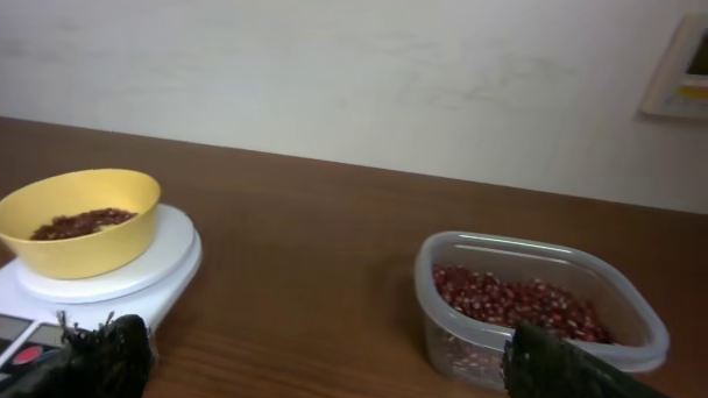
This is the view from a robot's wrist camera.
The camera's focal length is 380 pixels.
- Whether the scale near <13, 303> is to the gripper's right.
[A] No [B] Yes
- A
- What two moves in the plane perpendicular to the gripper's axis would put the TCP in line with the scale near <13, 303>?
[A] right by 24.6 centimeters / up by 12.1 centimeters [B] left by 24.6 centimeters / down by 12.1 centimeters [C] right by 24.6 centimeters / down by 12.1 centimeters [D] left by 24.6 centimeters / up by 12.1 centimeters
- B
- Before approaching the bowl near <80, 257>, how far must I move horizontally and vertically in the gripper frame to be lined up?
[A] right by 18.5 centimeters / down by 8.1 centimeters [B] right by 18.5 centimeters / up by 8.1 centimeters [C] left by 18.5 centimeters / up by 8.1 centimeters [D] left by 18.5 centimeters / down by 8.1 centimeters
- D
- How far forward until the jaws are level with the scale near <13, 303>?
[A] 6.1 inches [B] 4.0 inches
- A
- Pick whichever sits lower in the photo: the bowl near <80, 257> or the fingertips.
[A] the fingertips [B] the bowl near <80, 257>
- A
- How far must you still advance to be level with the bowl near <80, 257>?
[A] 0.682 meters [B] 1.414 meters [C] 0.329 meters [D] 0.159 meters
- D
